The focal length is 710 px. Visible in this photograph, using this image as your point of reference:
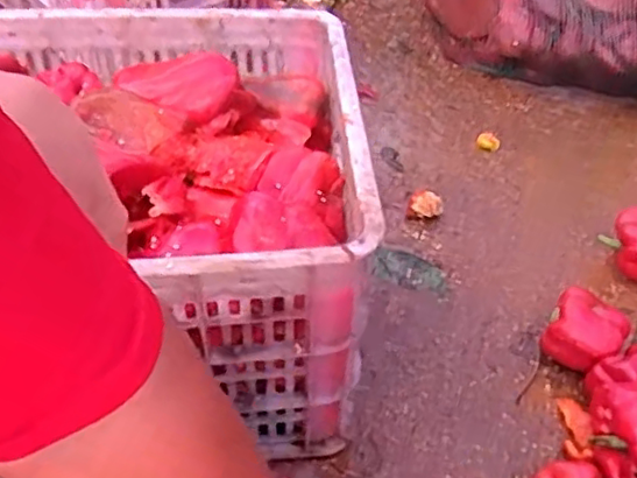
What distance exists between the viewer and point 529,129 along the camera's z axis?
3.691 ft

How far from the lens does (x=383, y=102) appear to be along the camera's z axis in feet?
3.777

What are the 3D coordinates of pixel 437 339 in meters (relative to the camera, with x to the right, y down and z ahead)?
(0.137, 0.115, 0.823)

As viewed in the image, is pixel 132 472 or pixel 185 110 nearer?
pixel 132 472

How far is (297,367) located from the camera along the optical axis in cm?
61.3

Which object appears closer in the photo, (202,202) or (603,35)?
(202,202)

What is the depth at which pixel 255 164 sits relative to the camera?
0.649 metres

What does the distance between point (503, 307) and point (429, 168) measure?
26.0 cm

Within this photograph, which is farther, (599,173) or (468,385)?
(599,173)

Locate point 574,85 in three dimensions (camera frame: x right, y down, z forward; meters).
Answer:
(0.421, -0.251, 1.149)

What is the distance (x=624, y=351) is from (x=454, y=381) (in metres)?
0.180

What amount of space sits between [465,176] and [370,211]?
534mm

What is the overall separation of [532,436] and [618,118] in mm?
632

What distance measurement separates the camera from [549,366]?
79.5cm

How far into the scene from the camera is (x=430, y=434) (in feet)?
2.419

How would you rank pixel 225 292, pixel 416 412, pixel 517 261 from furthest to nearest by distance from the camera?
pixel 517 261 → pixel 416 412 → pixel 225 292

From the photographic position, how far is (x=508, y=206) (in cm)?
99.8

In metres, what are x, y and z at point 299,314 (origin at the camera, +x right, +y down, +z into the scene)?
(-0.014, 0.058, 0.557)

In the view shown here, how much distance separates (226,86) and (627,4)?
0.716m

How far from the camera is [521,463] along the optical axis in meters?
0.717

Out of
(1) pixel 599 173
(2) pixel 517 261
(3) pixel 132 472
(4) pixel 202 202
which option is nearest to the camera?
(3) pixel 132 472

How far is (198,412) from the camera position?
284 mm

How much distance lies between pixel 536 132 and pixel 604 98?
0.148 m
